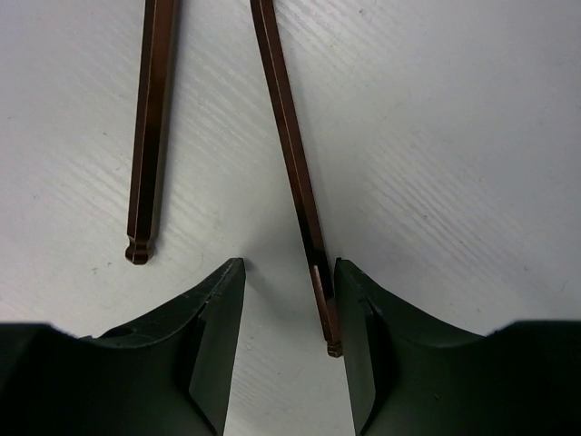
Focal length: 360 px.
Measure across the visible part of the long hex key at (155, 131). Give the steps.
Real size ≈ 1.2 cm
Edge pixels: (136, 130), (167, 133)
Size in the image = √((167 − 136)² + (133 − 130)²) = 31 px
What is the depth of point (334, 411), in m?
0.17
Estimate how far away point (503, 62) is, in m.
0.13
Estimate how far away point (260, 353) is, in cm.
16.4
